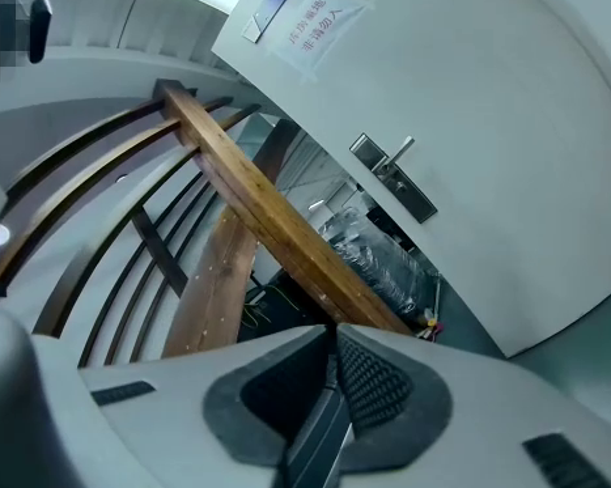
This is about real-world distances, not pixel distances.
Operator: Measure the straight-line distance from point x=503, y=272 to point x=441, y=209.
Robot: 12.3 inches
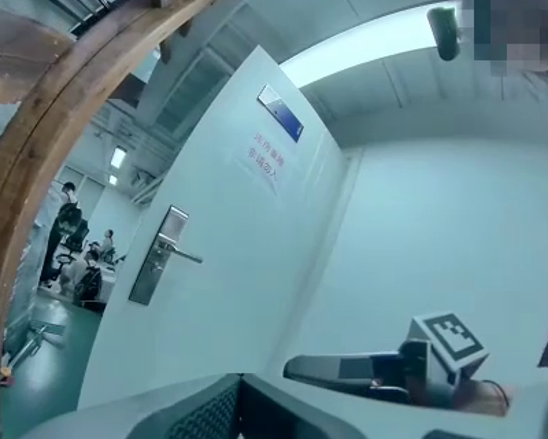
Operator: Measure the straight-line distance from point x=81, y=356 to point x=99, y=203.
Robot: 157.1 inches
